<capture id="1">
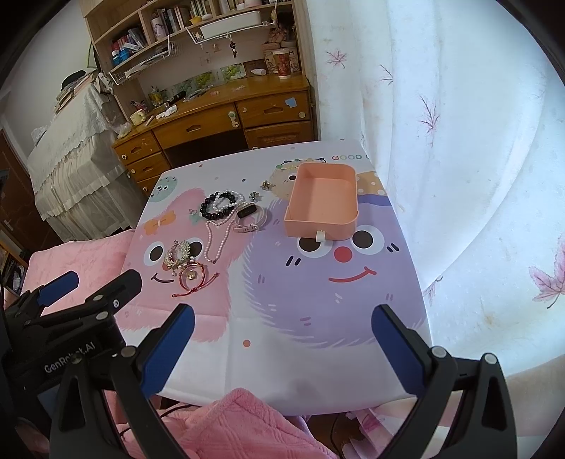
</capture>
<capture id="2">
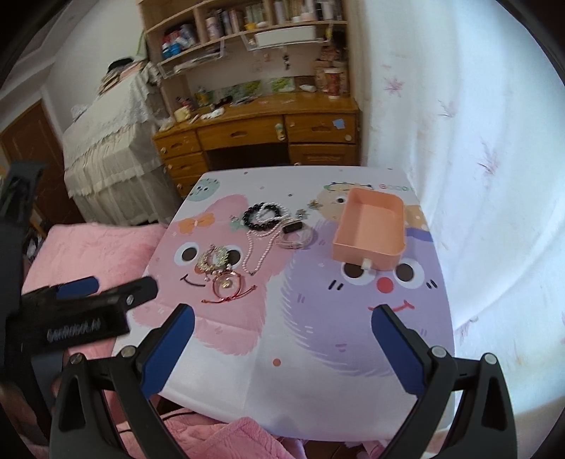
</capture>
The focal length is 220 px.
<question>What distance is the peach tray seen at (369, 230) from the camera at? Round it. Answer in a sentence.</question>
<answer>Seen from the camera, the peach tray seen at (369, 230) lies at a depth of 43 centimetres.</answer>
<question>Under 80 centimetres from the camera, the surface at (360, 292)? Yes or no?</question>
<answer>Yes.</answer>
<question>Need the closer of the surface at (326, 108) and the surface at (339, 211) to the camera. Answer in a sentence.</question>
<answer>From the camera's viewpoint, the closer of the surface at (326, 108) and the surface at (339, 211) is the surface at (339, 211).</answer>
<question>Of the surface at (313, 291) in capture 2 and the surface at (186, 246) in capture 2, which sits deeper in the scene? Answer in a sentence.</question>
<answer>Of the surface at (313, 291) in capture 2 and the surface at (186, 246) in capture 2, the one sitting further away is the surface at (186, 246) in capture 2.</answer>
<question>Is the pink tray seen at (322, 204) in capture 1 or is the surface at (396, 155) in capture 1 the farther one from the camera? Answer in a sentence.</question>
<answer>Of the pink tray seen at (322, 204) in capture 1 and the surface at (396, 155) in capture 1, the one farther from the camera is the pink tray seen at (322, 204) in capture 1.</answer>
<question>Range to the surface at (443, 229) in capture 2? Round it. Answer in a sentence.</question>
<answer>The surface at (443, 229) in capture 2 is at a depth of 33 centimetres.</answer>
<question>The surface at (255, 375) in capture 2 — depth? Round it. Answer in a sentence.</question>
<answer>In camera coordinates, the surface at (255, 375) in capture 2 has a depth of 29 centimetres.</answer>
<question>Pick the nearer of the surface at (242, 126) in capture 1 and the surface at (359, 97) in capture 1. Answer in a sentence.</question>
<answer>Looking at the surface at (242, 126) in capture 1 and the surface at (359, 97) in capture 1, the camera sits closer to the surface at (359, 97) in capture 1.</answer>
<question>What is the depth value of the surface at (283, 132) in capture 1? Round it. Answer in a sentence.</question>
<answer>Measured from the camera, the surface at (283, 132) in capture 1 is 98 centimetres away.</answer>
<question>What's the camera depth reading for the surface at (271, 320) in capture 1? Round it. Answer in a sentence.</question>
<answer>In camera coordinates, the surface at (271, 320) in capture 1 has a depth of 34 centimetres.</answer>
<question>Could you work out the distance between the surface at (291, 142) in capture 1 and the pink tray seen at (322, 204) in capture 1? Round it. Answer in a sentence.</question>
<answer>From the surface at (291, 142) in capture 1 to the pink tray seen at (322, 204) in capture 1 it is 72 centimetres.</answer>
